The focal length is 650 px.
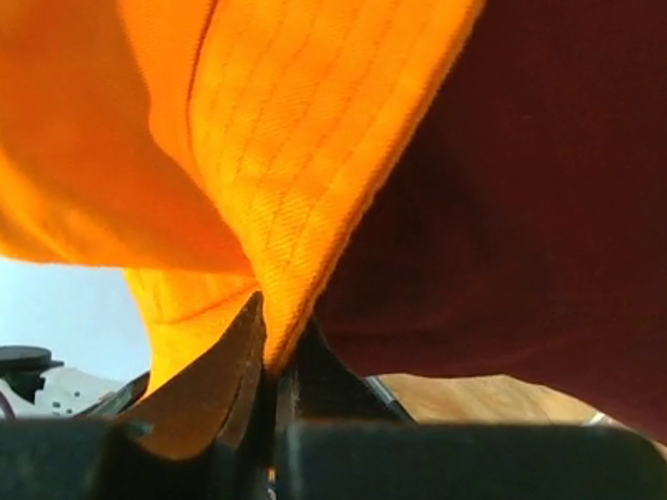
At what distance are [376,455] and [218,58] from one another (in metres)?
0.105

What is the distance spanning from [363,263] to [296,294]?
45 mm

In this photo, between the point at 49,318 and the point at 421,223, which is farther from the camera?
the point at 49,318

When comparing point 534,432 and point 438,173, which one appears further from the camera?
point 438,173

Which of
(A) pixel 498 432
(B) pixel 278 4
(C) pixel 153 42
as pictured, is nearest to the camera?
(A) pixel 498 432

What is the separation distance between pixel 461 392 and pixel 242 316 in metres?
0.421

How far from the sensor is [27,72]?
14.0 centimetres

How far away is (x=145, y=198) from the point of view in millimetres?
152

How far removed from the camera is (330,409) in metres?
0.082

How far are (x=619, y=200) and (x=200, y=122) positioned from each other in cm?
9.2

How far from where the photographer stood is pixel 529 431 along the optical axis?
0.034 metres

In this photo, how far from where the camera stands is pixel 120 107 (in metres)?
0.145

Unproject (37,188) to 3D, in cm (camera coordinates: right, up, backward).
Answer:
(-6.8, 1.4, -14.5)

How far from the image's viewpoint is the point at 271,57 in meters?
0.114

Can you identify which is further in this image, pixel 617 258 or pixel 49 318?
pixel 49 318

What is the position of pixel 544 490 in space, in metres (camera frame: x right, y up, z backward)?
(0.010, -0.012, -0.032)

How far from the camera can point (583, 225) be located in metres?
0.146

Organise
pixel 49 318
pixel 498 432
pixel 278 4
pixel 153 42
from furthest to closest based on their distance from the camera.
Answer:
pixel 49 318 > pixel 153 42 > pixel 278 4 > pixel 498 432

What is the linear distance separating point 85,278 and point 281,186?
86.6 cm

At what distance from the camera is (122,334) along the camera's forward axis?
37.18 inches

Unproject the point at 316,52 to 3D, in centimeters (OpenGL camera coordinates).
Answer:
(-0.3, 3.4, -10.9)

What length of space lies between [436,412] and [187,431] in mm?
506

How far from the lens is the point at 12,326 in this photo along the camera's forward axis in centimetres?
88.7
